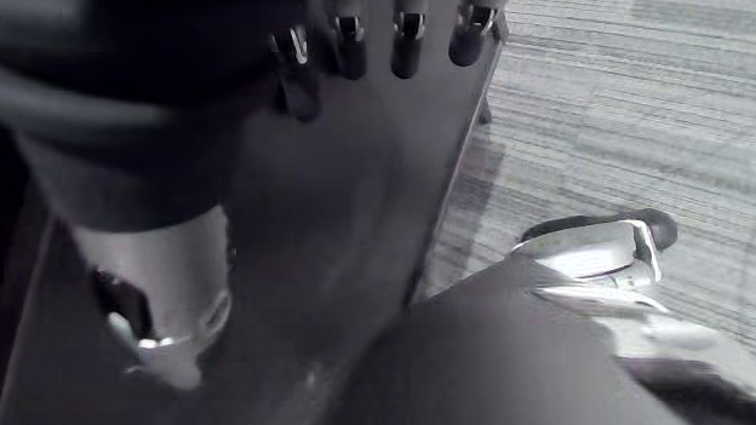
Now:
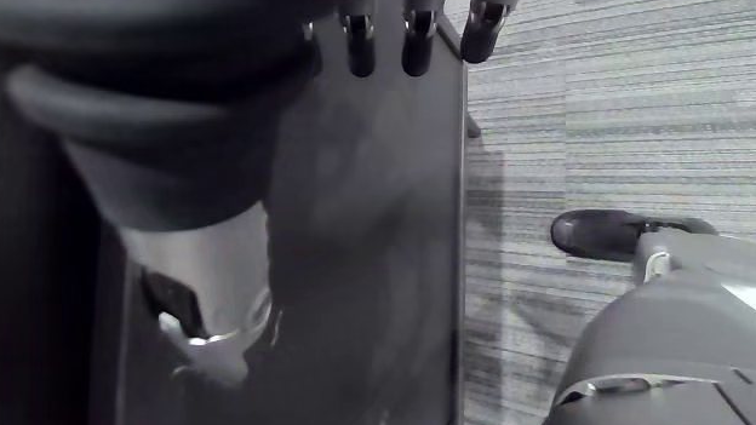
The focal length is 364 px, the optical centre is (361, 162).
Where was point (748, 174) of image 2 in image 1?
[733, 237]
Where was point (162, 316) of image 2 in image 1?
on the gripper
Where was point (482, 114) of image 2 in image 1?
[499, 102]
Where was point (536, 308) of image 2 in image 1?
hidden
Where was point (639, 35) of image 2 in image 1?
[681, 68]
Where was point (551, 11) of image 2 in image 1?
[604, 16]
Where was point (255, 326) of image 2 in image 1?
moved
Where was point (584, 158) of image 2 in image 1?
[583, 175]
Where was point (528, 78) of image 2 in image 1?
[556, 79]
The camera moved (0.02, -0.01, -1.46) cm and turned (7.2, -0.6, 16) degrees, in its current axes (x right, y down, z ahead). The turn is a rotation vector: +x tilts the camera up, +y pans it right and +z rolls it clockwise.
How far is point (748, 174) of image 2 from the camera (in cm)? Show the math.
Same point in image 1: (733, 237)
Lens distortion: too large to triangulate
Depth by eye ≈ 48.8 cm
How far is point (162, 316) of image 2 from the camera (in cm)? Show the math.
Same point in image 1: it moves with the camera, so can't triangulate
Depth by eye ≈ 8.7 cm
